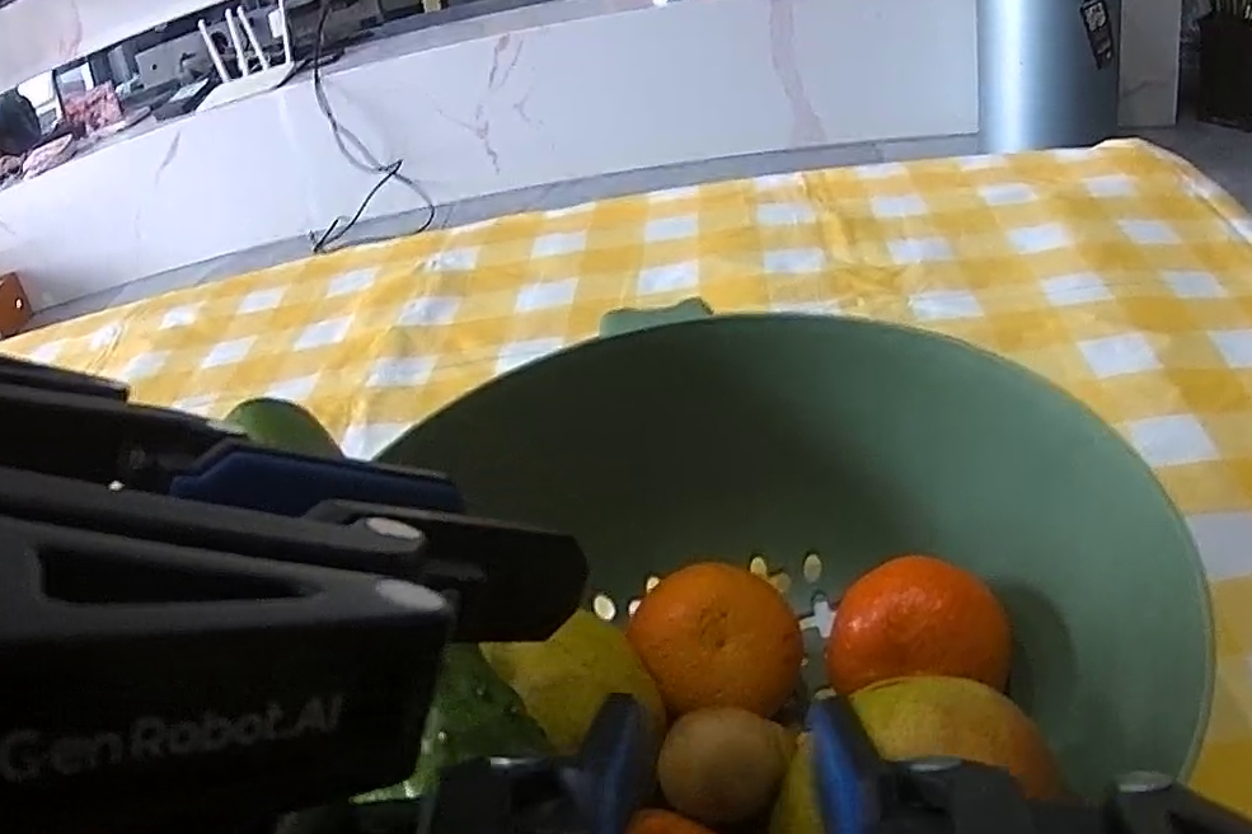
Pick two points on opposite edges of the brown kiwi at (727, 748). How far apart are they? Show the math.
Physical size ≈ 2.6 cm
Edge pixels: (700, 822), (743, 708)
Apparent size = √((743 - 700)² + (822 - 708)²) = 122 px
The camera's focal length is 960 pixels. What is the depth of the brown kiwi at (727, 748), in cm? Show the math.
Distance = focal length · physical size / apparent size = 960 · 2.6 / 122 = 20.5 cm
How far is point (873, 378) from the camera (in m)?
0.255
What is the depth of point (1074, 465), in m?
0.215
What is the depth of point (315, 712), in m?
0.075
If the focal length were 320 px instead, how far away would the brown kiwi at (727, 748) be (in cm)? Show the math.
Distance = focal length · physical size / apparent size = 320 · 2.6 / 122 = 6.8 cm
